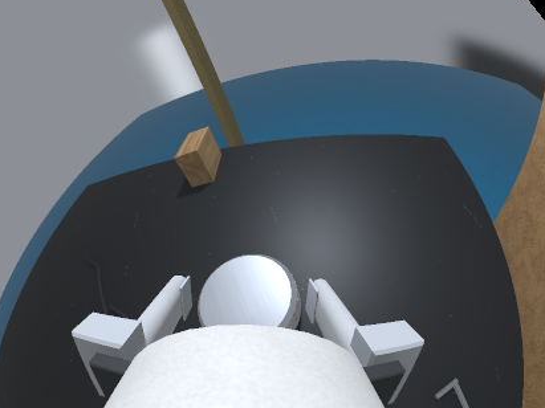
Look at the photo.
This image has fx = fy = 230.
How much left-right adjustment before the fingers are lined up with the block seen at x=199, y=156? Round it. Left 3 inches.
Verify: TCP axis passes within 0.42 inches of the can seen at x=249, y=294. No.
Of the spot at x=428, y=227 and the spot at x=52, y=314, which is nearer to your fingertips? The spot at x=428, y=227.
How far forward along the tool axis does the can seen at x=249, y=294 sit relative to the gripper's fingertips? Round it. 2 inches.
Could you tell me how far to the left or right the hex key seen at x=458, y=388 is from the fingers? Round it. Right 6 inches.
which direction should the robot hand go, and how much, to face the spot at x=442, y=174 straight on
Round it. Right 10 inches, up 4 inches.
How far does the hand need to go straight ahead to be even with the block seen at x=199, y=156? Round it. 9 inches.
